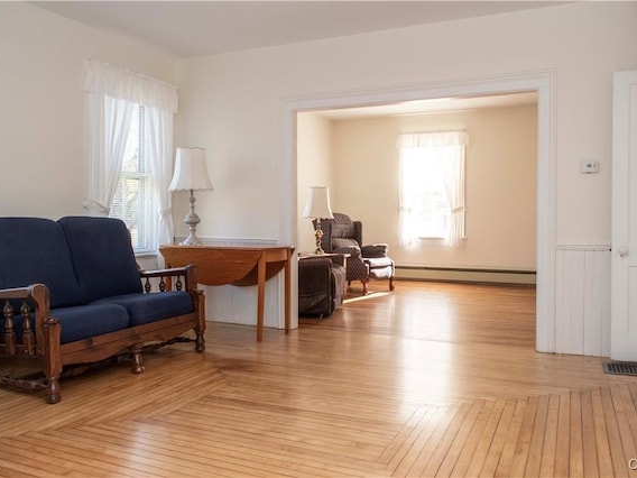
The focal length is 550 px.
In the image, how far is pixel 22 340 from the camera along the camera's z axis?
2.78 metres

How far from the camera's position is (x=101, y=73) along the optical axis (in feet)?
13.7

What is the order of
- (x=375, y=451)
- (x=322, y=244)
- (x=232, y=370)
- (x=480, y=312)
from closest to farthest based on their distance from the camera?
(x=375, y=451), (x=232, y=370), (x=480, y=312), (x=322, y=244)

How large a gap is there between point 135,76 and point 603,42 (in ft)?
11.3

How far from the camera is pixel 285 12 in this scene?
383 centimetres

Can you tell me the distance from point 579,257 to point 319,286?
229 cm

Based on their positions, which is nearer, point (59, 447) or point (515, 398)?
point (59, 447)

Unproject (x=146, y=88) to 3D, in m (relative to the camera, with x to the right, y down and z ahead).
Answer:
(-1.43, -1.25, 4.56)

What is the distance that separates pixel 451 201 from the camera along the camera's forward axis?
7.87 metres

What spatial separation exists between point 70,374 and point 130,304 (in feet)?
1.64

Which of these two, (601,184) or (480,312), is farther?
(480,312)

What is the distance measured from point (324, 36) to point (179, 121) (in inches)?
61.6

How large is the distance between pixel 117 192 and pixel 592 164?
3533mm

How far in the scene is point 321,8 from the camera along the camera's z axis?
3756mm

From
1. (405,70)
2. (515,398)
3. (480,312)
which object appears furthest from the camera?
(480,312)

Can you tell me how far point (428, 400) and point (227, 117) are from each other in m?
3.09

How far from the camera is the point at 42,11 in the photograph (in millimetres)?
3746

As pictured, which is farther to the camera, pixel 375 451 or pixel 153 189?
pixel 153 189

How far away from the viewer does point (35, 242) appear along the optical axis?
3.25m

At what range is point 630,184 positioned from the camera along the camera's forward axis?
11.2ft

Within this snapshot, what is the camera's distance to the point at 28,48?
366cm

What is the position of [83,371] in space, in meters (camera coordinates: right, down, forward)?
(-1.38, 0.78, 3.22)

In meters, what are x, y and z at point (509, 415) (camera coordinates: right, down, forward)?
(0.87, 0.80, 2.51)
